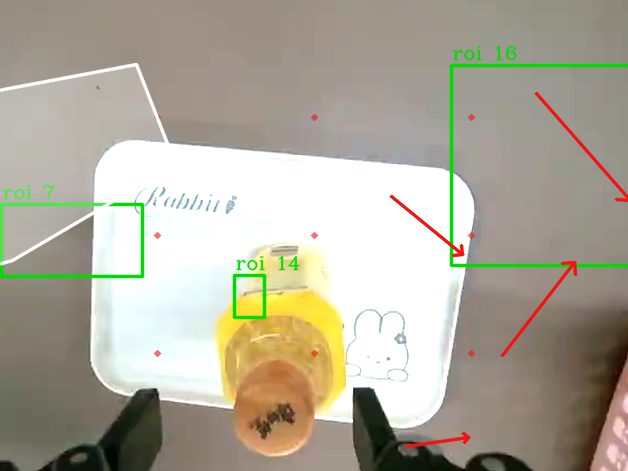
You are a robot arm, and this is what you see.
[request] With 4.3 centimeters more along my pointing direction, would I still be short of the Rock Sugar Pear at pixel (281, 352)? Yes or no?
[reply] no
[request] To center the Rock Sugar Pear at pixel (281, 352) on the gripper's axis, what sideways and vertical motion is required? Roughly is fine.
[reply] right 1 centimeter / up 1 centimeter
